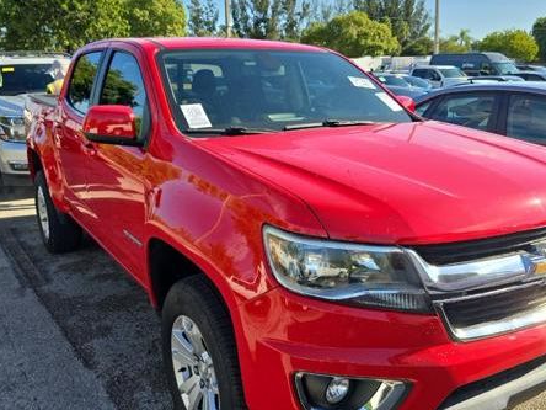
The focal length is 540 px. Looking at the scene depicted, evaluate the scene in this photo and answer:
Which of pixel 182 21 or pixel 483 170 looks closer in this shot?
pixel 483 170

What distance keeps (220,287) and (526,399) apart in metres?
1.23

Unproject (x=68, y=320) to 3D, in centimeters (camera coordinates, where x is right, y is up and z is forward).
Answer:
(-146, -83, 392)

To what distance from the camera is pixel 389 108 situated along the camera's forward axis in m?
3.41

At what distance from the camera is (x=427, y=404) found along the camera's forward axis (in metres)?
1.79

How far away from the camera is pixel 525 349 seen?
6.32ft

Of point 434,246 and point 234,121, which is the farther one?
point 234,121

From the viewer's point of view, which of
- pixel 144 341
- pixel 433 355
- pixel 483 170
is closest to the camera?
pixel 433 355

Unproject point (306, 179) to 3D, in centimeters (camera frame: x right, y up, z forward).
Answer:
(13, 10, 204)

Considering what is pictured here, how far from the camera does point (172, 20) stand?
3831 cm

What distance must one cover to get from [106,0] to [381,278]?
24.0m

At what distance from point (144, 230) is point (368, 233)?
140 centimetres

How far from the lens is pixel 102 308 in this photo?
4.11 meters

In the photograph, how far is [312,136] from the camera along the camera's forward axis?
2720 millimetres

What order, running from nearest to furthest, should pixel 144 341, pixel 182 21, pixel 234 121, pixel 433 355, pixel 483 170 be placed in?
pixel 433 355, pixel 483 170, pixel 234 121, pixel 144 341, pixel 182 21

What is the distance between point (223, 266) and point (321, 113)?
1413 millimetres

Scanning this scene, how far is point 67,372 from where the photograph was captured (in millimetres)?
3243

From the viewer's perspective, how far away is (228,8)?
67.5ft

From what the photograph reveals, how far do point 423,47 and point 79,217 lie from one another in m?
71.7

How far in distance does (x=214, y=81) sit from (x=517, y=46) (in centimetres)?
7124

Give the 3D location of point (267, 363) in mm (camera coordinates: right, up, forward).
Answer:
(-19, -547, 1868)

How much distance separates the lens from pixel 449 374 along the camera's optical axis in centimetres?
178

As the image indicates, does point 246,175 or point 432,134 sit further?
point 432,134
